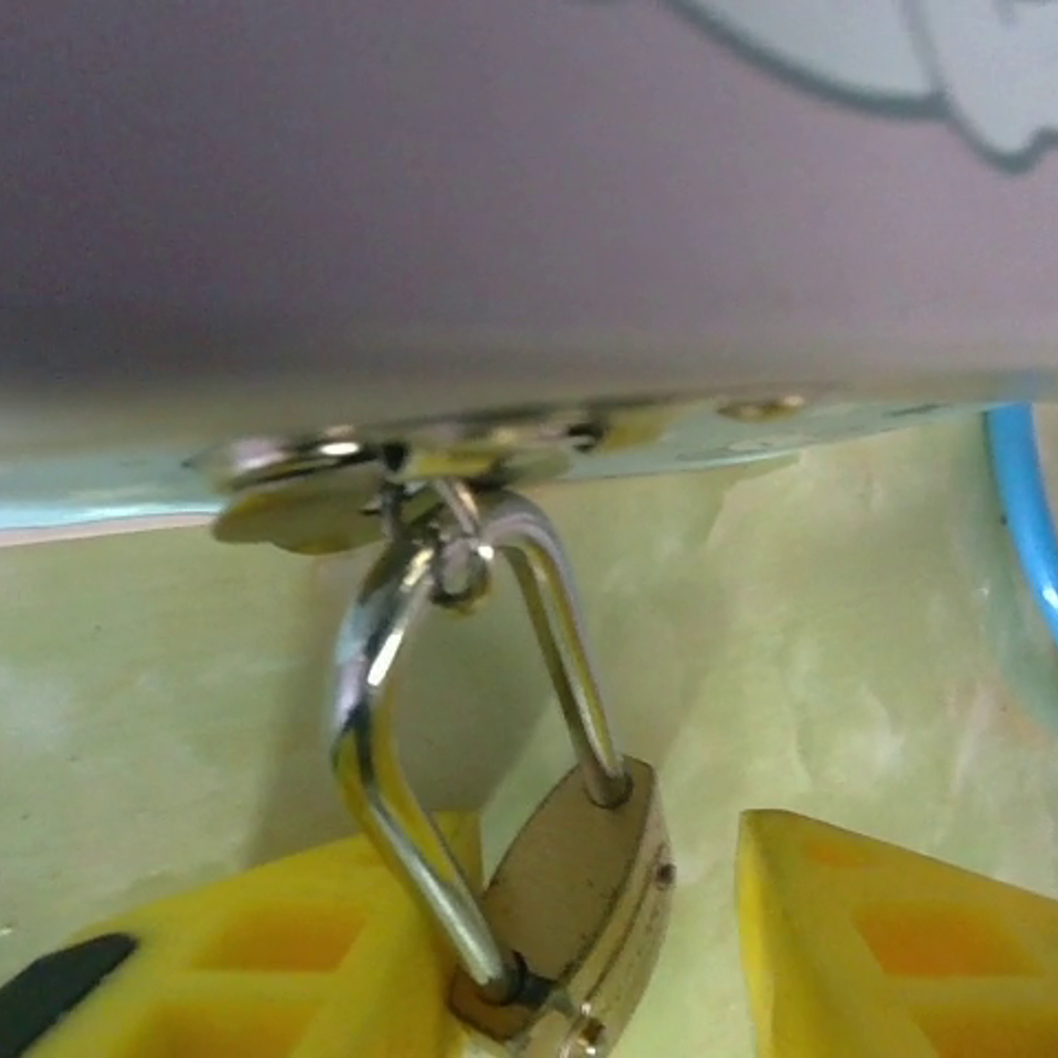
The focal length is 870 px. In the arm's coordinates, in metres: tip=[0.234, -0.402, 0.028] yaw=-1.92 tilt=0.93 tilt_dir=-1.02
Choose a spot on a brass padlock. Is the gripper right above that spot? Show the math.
Brass padlock: pixel (560, 937)
Spot straight below the gripper: (607, 799)
Gap right in the picture: about -0.012 m
Gap up in the picture: about -0.012 m
Picture right, in the arm's axes = (cos(yaw), sin(yaw)) = (cos(-1.92), sin(-1.92)) = (-0.342, -0.940)
Picture up, in the arm's axes = (-sin(yaw), cos(yaw)) = (0.940, -0.342)
Move = gap right * picture right + gap up * picture up = -0.012 * (-0.342, -0.940) + (-0.012) * (0.940, -0.342) = (-0.007, 0.015) m
Goal = tip + move = (0.234, -0.402) + (-0.007, 0.015) = (0.227, -0.387) m
Distance to move = sqrt((-0.007)^2 + 0.015^2) = 0.017 m
Lined up (within 0.02 m)? 0.017 < 0.02, so yes
